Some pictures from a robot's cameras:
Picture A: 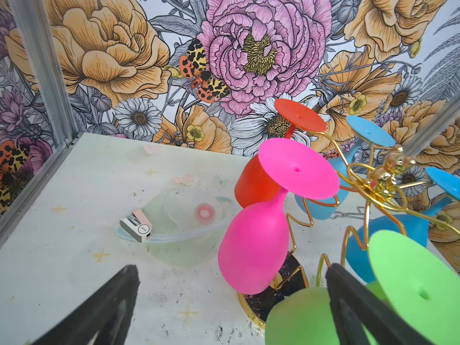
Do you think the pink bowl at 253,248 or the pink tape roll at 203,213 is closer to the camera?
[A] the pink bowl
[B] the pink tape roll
A
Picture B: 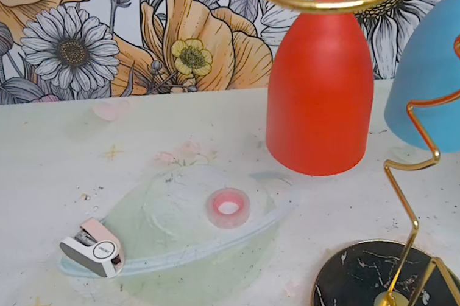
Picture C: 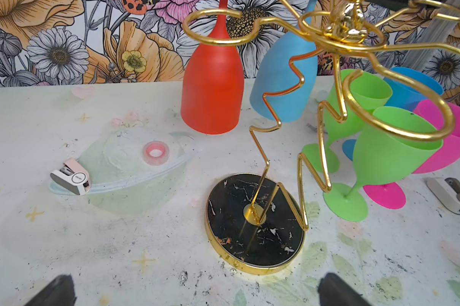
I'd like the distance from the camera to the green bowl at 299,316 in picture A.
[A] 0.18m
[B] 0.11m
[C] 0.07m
A
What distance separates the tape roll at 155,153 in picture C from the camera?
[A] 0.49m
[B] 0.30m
A
